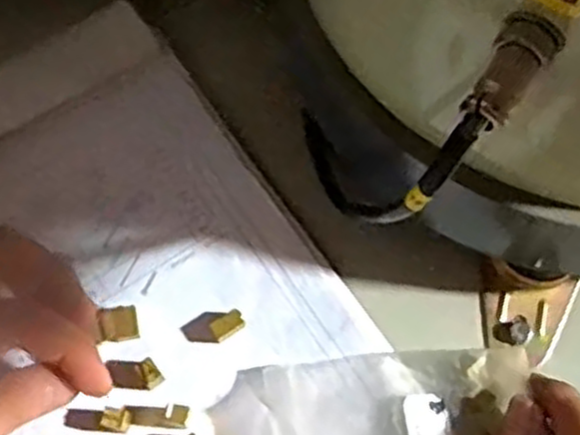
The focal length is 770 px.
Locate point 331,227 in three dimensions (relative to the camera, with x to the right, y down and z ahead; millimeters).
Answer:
(20, 5, 371)

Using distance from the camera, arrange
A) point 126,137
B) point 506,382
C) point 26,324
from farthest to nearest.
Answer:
1. point 126,137
2. point 506,382
3. point 26,324

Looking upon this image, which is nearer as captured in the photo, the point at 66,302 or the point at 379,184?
the point at 66,302

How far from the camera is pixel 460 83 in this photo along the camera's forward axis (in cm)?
31.9

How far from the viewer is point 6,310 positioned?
297 mm

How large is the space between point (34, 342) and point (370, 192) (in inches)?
6.47

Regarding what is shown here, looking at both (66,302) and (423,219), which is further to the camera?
(423,219)

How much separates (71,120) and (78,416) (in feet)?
0.480

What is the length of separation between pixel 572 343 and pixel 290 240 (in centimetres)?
17.3

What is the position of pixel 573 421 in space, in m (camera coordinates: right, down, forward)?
(0.110, 0.079, 0.299)

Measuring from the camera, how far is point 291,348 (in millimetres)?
348

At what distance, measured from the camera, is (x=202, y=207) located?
37.4 cm

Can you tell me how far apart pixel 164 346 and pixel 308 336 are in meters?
0.066

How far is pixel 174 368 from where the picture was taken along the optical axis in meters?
0.346

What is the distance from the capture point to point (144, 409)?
0.338m

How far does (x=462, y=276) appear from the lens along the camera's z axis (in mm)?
370

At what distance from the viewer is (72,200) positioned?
0.372m

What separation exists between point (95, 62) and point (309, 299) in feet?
0.549

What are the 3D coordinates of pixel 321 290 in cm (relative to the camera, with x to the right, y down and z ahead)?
(1.5, 3.4, 35.6)

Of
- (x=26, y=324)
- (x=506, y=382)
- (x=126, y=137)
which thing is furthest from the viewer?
(x=126, y=137)

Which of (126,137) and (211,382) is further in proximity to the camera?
(126,137)

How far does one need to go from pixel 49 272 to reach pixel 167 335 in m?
0.066

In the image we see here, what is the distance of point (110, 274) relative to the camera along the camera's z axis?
36.1 cm
